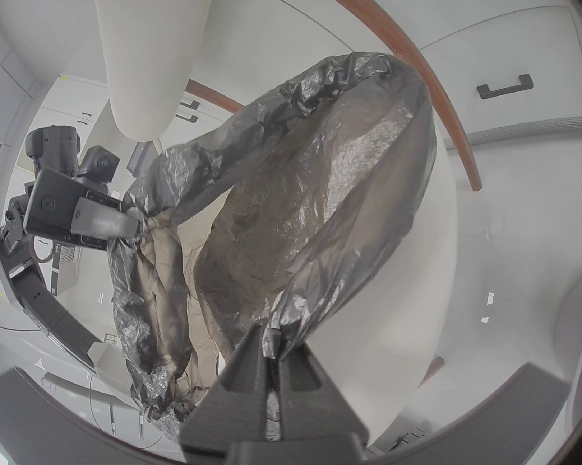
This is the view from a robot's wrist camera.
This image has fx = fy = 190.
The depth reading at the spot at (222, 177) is twelve centimetres.
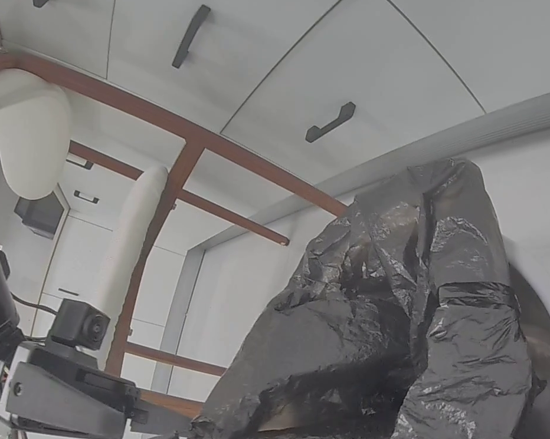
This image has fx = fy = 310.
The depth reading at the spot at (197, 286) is one hundred fifty-nine centimetres.
